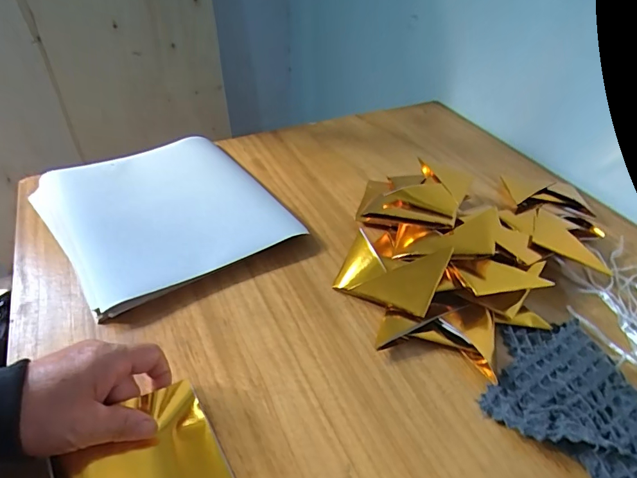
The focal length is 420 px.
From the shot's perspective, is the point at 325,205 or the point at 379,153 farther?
the point at 379,153

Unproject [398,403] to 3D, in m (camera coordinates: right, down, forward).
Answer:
(0.063, 0.129, 0.331)

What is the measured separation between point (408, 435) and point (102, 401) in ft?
0.71

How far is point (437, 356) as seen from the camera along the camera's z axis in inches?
14.44

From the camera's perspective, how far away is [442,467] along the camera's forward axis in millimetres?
295

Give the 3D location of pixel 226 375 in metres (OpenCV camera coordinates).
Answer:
(-0.075, 0.111, 0.344)

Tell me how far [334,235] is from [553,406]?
262mm

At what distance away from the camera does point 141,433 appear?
0.963 feet

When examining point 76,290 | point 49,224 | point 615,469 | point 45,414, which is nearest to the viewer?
point 45,414

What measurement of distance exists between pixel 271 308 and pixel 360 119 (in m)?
0.41

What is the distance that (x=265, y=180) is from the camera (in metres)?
0.55

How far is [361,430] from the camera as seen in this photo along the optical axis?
31.5 cm

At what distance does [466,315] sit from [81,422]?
0.32m

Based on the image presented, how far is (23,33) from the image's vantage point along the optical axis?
0.81 metres

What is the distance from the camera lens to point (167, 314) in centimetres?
39.0

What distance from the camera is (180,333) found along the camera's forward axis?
14.57 inches

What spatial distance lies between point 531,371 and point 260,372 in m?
0.22

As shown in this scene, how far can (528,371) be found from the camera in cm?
34.8

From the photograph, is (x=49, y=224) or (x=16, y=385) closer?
(x=16, y=385)

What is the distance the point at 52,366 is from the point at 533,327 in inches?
14.99

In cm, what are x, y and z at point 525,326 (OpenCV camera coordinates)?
(18.8, 8.0, 38.4)

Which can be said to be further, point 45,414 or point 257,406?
point 257,406

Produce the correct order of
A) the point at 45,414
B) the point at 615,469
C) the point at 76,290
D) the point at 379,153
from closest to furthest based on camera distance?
1. the point at 45,414
2. the point at 615,469
3. the point at 76,290
4. the point at 379,153
